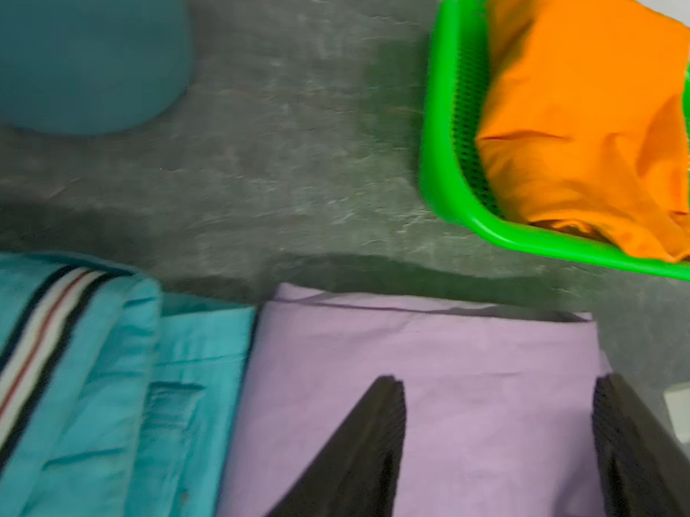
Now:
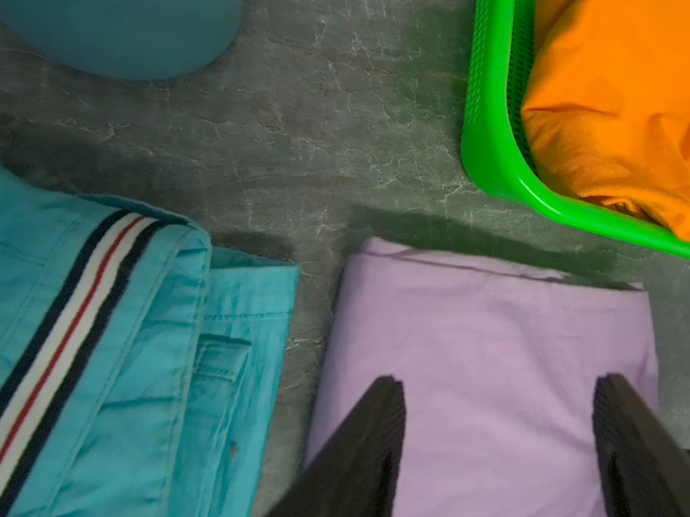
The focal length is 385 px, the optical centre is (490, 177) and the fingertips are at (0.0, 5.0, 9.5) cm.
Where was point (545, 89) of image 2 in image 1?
[498, 118]
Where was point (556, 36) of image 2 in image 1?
[506, 68]
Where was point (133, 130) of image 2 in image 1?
[83, 183]
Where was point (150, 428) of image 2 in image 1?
[96, 482]
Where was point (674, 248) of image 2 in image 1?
[625, 265]
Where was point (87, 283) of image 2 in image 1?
[29, 341]
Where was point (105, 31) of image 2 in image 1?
[45, 93]
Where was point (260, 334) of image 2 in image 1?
[213, 377]
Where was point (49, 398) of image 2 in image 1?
out of view
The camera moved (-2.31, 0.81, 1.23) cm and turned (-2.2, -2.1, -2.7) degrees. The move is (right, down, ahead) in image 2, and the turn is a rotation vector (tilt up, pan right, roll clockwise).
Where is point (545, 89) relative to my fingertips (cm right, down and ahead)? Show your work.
Match in image 1: (498, 118)
Lens distortion: small
With the camera's turn undone = (498, 118) rotated by (2.2, 2.1, 2.7) degrees = (515, 103)
Shift in x = 515 − 545 = -30 px
Pixels from centre = 515 − 490 = 25 px
Depth = (focal length × move right − pixels from centre × move ahead) / shift = (385 × (-2.31) − 25 × 1.23) / (-30) = (-889.35 − 30.75) / (-30) = -920.1 / (-30) = 30.7 cm
Right of the camera ≈ 4.3 cm
Down from the camera ≈ -6.6 cm
From the fingertips = (right, down, depth) − fingertips = (4.3, -6.6, 30.7) − (0.0, 5.0, 9.5) = (4.3, -11.6, 21.2) cm
Is that point where the fingertips would close? no
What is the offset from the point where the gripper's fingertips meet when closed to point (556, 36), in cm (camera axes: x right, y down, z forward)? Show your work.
Match in image 1: (506, 68)
Lens distortion: small
With the camera's turn undone = (506, 68) rotated by (2.2, 2.1, 2.7) degrees = (526, 53)
Shift in x = 526 − 556 = -30 px
Pixels from centre = 526 − 490 = 36 px
Depth = (focal length × move right − pixels from centre × move ahead) / shift = (385 × (-2.31) − 36 × 1.23) / (-30) = (-889.35 − 44.28) / (-30) = -933.63 / (-30) = 31.1 cm
Right of the camera ≈ 5.3 cm
Down from the camera ≈ -10.7 cm
From the fingertips = (right, down, depth) − fingertips = (5.3, -10.7, 31.1) − (0.0, 5.0, 9.5) = (5.3, -15.7, 21.6) cm
Is that point where the fingertips would close? no
